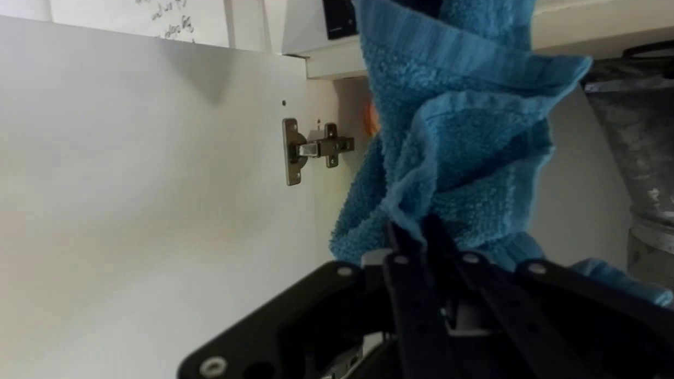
Operator: Hey, which is nearer the camera, the cup hinge at pixel (311,150) or the open cabinet door at pixel (155,173)?
Robot: The open cabinet door.
Operator: Hey, which is nearer the camera, the spot at pixel (262,178) or the blue terry towel at pixel (477,135)?
Robot: The blue terry towel at pixel (477,135).
Operator: Hey, which is nearer the camera, the spot at pixel (619,15) or the spot at pixel (160,106)?
Robot: The spot at pixel (619,15).
Operator: Is distance camera to the spot at pixel (249,174) smaller than 200 millimetres? (yes/no)
Robot: No.
